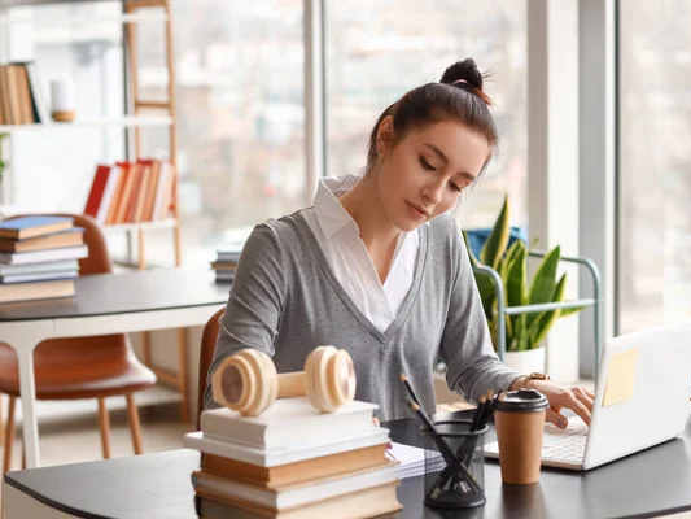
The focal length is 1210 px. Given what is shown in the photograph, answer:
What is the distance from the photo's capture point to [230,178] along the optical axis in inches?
205

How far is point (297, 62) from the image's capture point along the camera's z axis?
16.1 ft

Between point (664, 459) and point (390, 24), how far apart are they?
2959 mm

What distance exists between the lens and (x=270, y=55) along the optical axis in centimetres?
500

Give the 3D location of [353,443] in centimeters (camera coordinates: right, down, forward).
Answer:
(1, 20, 134)

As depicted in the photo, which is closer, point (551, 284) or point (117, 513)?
point (117, 513)

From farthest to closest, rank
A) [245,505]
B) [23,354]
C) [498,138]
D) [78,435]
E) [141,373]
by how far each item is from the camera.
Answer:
[78,435]
[141,373]
[23,354]
[498,138]
[245,505]

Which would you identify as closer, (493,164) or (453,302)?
(453,302)

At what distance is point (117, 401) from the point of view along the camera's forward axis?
16.9 ft

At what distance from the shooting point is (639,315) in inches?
136

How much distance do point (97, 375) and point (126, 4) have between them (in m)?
2.29

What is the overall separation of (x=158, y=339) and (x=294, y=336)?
344cm

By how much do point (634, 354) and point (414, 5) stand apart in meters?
2.81

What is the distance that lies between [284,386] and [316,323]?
0.55 meters

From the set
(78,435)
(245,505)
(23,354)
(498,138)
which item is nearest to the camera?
(245,505)

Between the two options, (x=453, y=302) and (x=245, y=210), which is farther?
(x=245, y=210)

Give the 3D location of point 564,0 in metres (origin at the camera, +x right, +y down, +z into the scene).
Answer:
(0.62, -0.74, 3.45)

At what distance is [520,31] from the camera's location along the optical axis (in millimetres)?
3742

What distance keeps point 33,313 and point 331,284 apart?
130 cm

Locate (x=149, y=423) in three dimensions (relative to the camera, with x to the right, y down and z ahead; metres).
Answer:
(-0.79, 0.66, 4.87)

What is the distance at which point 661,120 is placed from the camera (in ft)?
10.9

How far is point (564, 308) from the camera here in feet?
10.4

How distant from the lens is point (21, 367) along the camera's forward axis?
2985mm
